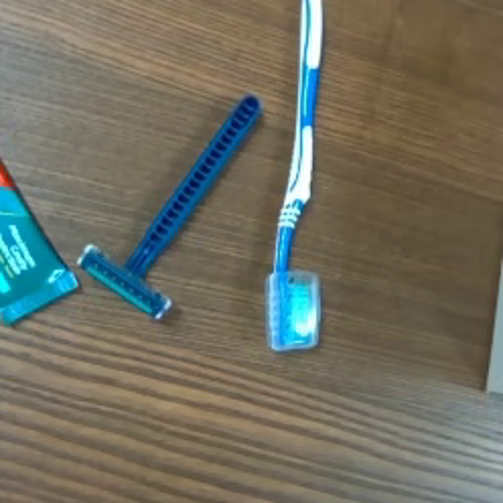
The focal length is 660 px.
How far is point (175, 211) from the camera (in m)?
0.302
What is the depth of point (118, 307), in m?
0.297
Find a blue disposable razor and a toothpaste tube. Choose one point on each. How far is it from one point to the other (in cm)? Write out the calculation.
Blue disposable razor: at (120, 276), depth ≈ 29.1 cm
Toothpaste tube: at (29, 276), depth ≈ 28.2 cm
Gap in the image plane ≈ 3.7 cm
Depth gap = 29.1 - 28.2 = 0.9 cm
Distance = √(gap in the image plane² + depth gap²) = √(3.7² + 0.9²) = 3.8 cm
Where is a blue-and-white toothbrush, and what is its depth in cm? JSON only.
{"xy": [291, 284], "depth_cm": 31.2}
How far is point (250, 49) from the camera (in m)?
0.330
